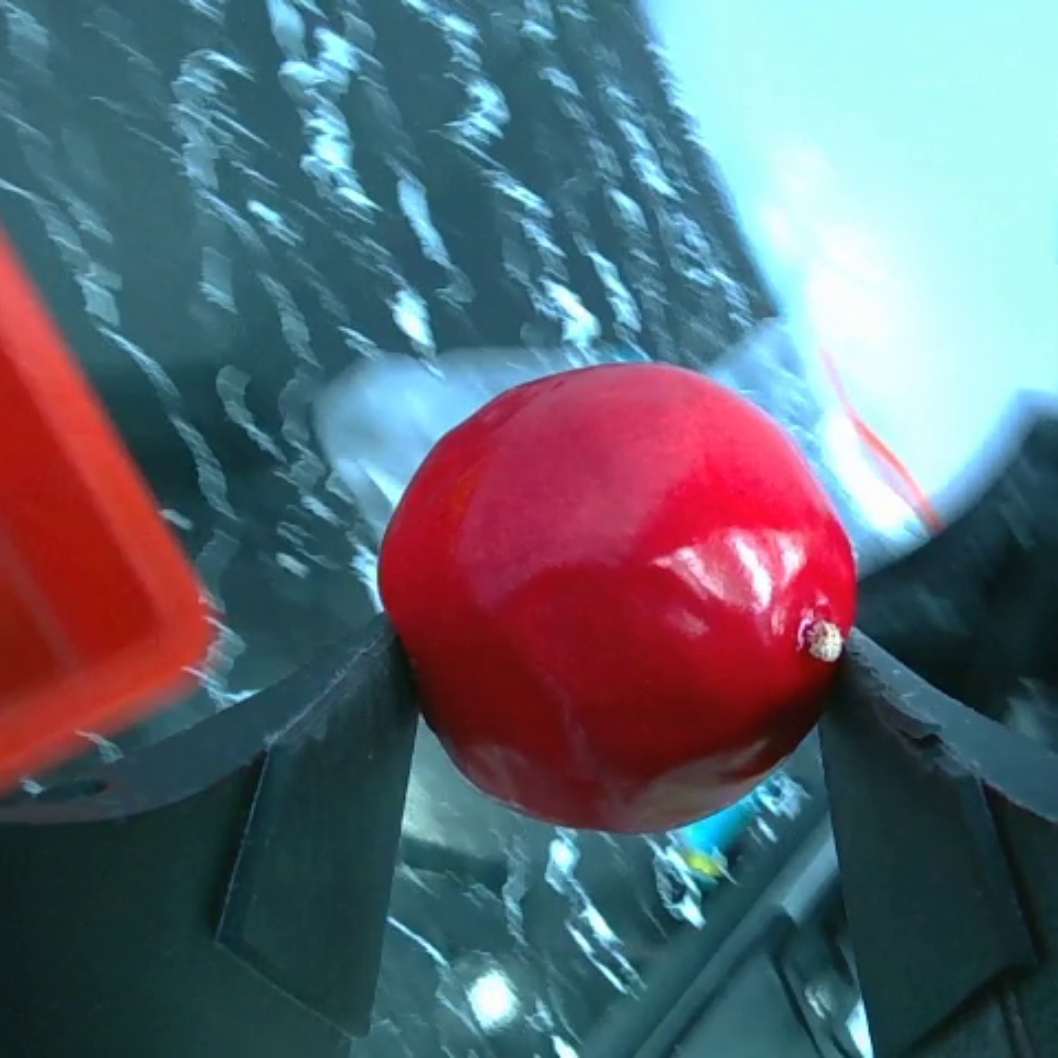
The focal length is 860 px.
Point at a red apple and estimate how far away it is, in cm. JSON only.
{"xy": [618, 567], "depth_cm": 11.1}
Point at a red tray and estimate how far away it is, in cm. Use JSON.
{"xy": [65, 611], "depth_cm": 27.8}
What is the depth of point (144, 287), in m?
0.35
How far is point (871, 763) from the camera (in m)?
0.11
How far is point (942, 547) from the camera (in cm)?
20.8
